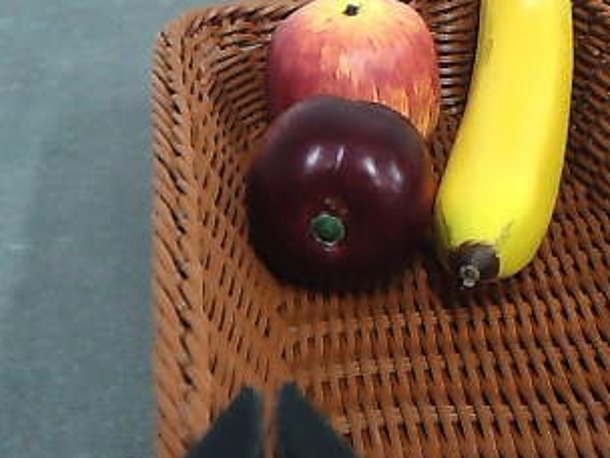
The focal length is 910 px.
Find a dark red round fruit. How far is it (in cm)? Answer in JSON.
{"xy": [342, 183], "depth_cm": 28.9}
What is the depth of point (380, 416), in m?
0.270
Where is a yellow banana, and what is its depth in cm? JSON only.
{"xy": [498, 191], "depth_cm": 29.7}
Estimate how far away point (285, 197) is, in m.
0.294
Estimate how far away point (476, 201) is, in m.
0.293
